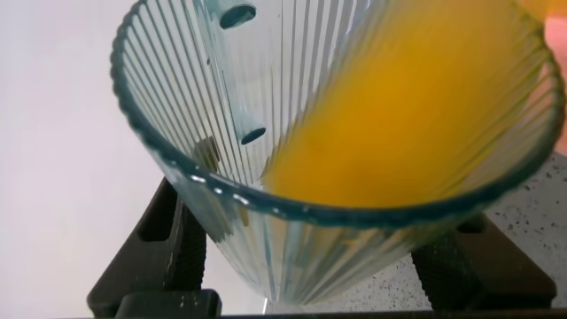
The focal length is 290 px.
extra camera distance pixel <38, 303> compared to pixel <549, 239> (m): 0.20
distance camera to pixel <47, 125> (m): 0.30
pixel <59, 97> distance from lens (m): 0.30
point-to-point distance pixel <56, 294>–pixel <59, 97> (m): 0.25
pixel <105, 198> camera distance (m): 0.34
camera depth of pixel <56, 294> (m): 0.36
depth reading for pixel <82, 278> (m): 0.36
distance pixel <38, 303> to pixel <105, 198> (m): 0.16
